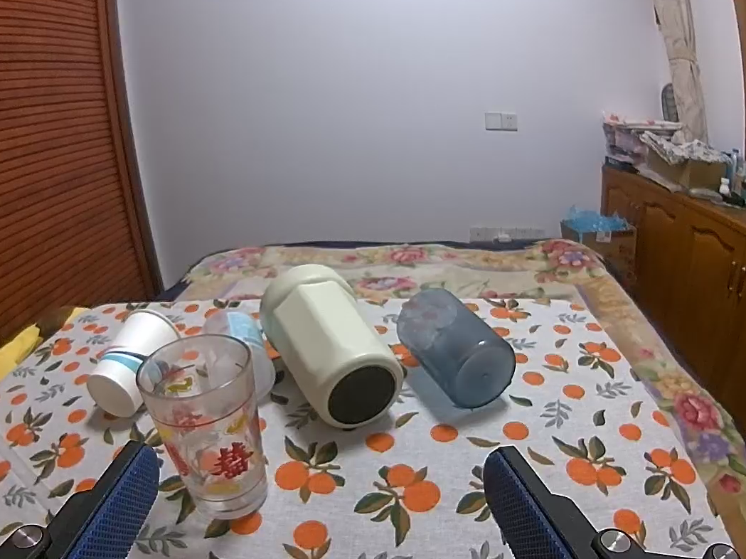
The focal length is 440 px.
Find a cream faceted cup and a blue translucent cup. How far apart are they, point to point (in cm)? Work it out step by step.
Cream faceted cup: pixel (330, 345), depth ~ 30.9 cm
Blue translucent cup: pixel (458, 349), depth ~ 31.8 cm
Difference in the image plane ~ 9.7 cm
Depth difference = 31.8 - 30.9 = 0.9 cm
Distance = sqrt(difference in the image plane**2 + depth difference**2) = sqrt(9.7**2 + 0.9**2) = 9.7 cm
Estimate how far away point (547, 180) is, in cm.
200.5
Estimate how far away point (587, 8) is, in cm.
150.1
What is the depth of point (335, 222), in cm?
228.6
